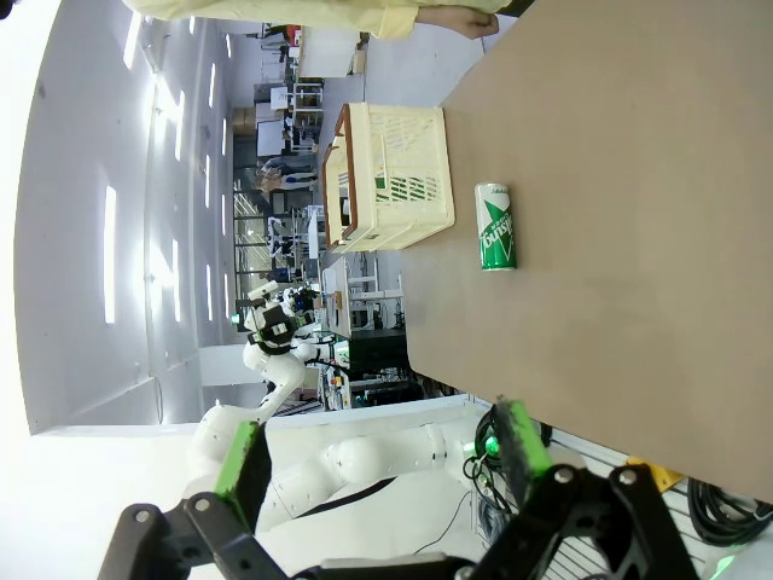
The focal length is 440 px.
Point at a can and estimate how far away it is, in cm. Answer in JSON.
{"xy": [495, 225], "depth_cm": 62.0}
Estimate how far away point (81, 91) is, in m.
2.29
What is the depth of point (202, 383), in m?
4.71
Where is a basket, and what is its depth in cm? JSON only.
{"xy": [393, 175], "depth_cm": 79.9}
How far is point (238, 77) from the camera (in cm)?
511.2
